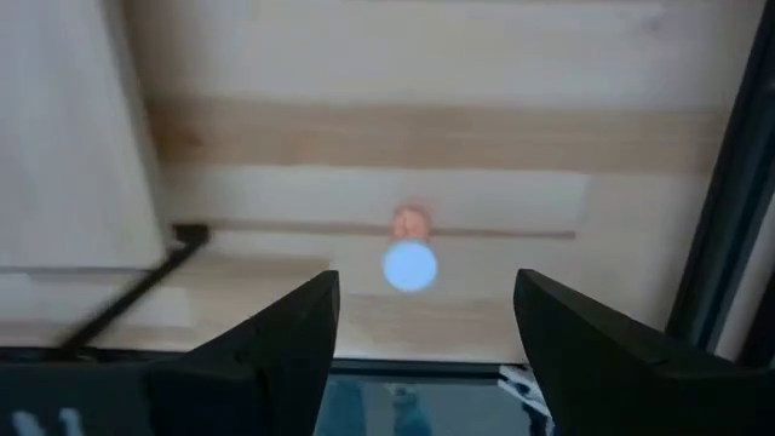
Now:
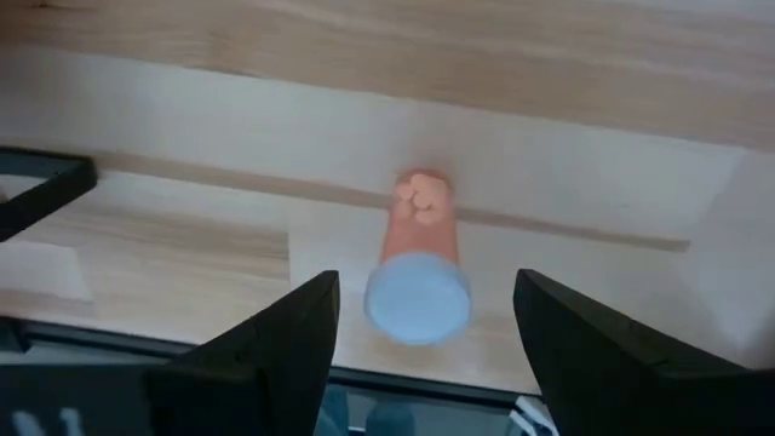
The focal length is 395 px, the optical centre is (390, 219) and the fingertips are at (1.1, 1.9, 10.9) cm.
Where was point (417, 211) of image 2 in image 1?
[407, 231]
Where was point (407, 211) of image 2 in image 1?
[401, 232]
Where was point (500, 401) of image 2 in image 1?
[489, 373]
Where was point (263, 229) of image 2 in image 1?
[313, 258]
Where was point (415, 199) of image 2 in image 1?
[406, 224]
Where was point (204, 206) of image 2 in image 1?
[276, 248]
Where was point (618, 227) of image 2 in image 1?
[529, 228]
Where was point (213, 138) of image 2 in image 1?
[283, 204]
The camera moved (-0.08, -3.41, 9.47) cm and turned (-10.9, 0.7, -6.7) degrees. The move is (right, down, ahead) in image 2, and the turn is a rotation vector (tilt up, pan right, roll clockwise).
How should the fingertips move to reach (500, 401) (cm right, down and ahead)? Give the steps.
In image 1: (489, 373)
Lens distortion: small
Corrected for the turn = (489, 373) rotated by (10.9, -0.7, 6.7) degrees = (465, 301)
Shift in y = 301 - 401 = -100 px
Pixels from centre = 301 - 219 = 82 px
Depth = (focal length * move down - pixels from centre * move ahead) / shift = (395 * (-3.41) - 82 * 9.47) / (-100) = (-1346.95 - 776.54) / (-100) = -2123.49 / (-100) = 21.2 cm
Right of the camera = (x - centre x) * depth / focal length = (500 - 390) * 21.2 / 395 = 5.9 cm
Down from the camera = (y - centre y) * depth / focal length = (401 - 219) * 21.2 / 395 = 9.8 cm
From the fingertips = (right, down, depth) - fingertips = (5.9, 9.8, 21.2) - (1.1, 1.9, 10.9) = (4.8, 7.9, 10.3) cm
Would the fingertips close on that exact spot? no
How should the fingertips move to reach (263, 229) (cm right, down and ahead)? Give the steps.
In image 1: (313, 258)
Lens distortion: small
Corrected for the turn = (313, 258) rotated by (10.9, -0.7, 6.7) degrees = (308, 173)
Shift in y = 173 - 229 = -56 px
Pixels from centre = 173 - 219 = -46 px
Depth = (focal length * move down - pixels from centre * move ahead) / shift = (395 * (-3.41) - (-46) * 9.47) / (-56) = (-1346.95 - (-435.62)) / (-56) = -911.33 / (-56) = 16.3 cm
Right of the camera = (x - centre x) * depth / focal length = (263 - 390) * 16.3 / 395 = -5.2 cm
Down from the camera = (y - centre y) * depth / focal length = (229 - 219) * 16.3 / 395 = 0.4 cm
From the fingertips = (right, down, depth) - fingertips = (-5.2, 0.4, 16.3) - (1.1, 1.9, 10.9) = (-6.3, -1.5, 5.4) cm
Would the fingertips close on that exact spot? no
